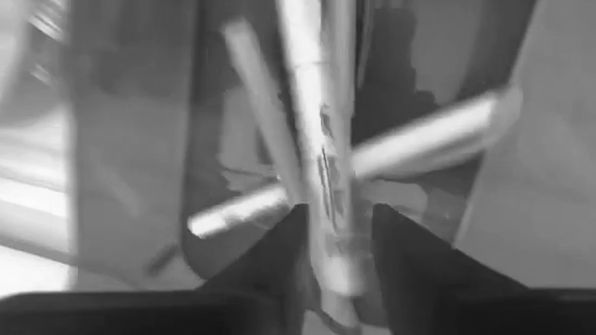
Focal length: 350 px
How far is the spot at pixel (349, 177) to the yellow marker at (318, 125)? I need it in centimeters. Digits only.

2.2

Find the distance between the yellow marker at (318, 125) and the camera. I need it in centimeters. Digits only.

12.2

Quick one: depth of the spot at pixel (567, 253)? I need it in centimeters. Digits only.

13.9

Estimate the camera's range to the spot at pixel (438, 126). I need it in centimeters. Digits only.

12.4

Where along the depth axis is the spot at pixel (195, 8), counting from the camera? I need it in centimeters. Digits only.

13.6

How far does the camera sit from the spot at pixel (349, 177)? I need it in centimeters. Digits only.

12.5

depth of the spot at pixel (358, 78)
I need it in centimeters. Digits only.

12.6

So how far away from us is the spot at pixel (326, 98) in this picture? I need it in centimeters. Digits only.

12.0

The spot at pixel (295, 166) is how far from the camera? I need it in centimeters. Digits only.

12.9

